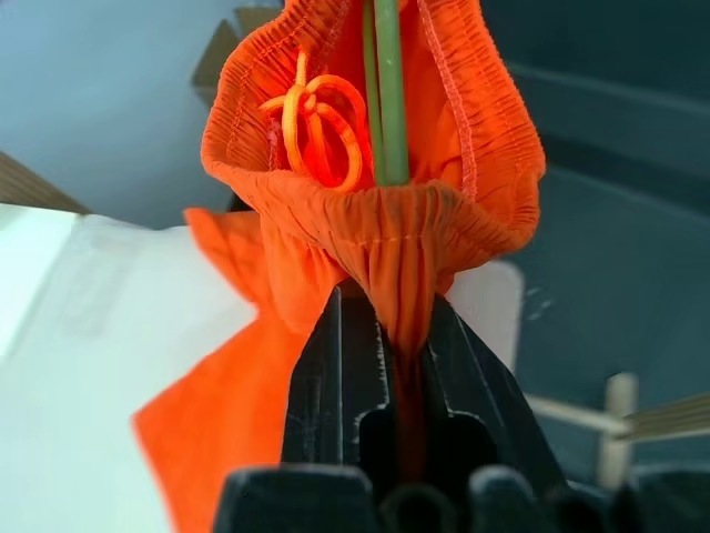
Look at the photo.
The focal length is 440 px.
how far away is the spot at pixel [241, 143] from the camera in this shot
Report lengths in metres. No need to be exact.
Roughly 0.13 metres.

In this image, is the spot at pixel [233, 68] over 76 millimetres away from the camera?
yes

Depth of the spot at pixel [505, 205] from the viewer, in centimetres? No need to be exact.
The depth is 11 centimetres.

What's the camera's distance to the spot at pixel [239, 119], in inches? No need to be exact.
It's about 5 inches away.

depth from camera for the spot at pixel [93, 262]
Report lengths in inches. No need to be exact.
About 17 inches.

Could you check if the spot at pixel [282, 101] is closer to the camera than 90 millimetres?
no

